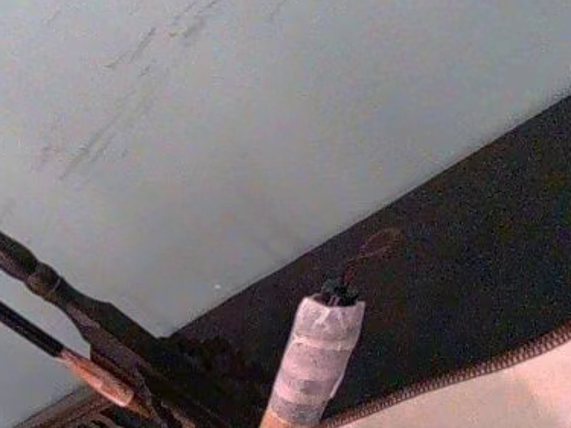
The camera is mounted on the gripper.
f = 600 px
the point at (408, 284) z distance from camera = 335 millimetres
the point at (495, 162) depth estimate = 352 millimetres
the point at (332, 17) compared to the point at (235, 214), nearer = the point at (332, 17)
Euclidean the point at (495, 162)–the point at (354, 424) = 166 millimetres
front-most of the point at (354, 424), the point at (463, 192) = the point at (354, 424)
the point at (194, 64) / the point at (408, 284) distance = 176 millimetres
